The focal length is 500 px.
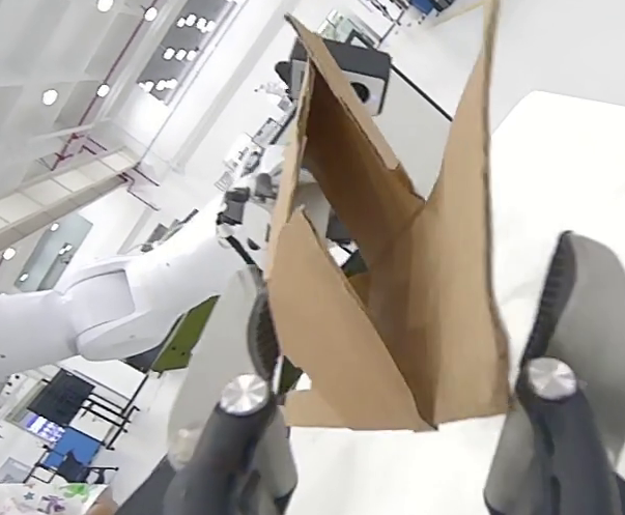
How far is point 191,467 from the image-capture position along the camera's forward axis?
0.08 metres

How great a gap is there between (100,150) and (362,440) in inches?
302.19

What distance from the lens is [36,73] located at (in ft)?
22.00

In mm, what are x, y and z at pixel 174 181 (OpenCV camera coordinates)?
(-1822, -1027, 7060)

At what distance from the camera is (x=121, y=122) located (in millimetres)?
7325

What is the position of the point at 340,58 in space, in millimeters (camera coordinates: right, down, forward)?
(18, -132, 329)

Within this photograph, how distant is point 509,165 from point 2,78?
711.4 centimetres

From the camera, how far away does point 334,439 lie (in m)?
0.60

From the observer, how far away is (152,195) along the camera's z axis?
6999 millimetres

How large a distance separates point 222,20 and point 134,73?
4.647 ft

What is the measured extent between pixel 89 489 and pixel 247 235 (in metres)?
1.04

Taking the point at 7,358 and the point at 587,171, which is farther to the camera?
the point at 7,358

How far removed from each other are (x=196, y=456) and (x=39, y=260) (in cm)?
747.5

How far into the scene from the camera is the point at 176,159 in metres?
7.07

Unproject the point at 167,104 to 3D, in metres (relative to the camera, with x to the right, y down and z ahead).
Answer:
(-1.952, -2.098, 7.169)

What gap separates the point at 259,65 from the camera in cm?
676.6

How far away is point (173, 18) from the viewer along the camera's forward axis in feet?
23.14

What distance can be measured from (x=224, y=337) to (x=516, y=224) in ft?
1.46

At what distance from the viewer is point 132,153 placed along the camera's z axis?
730.3cm
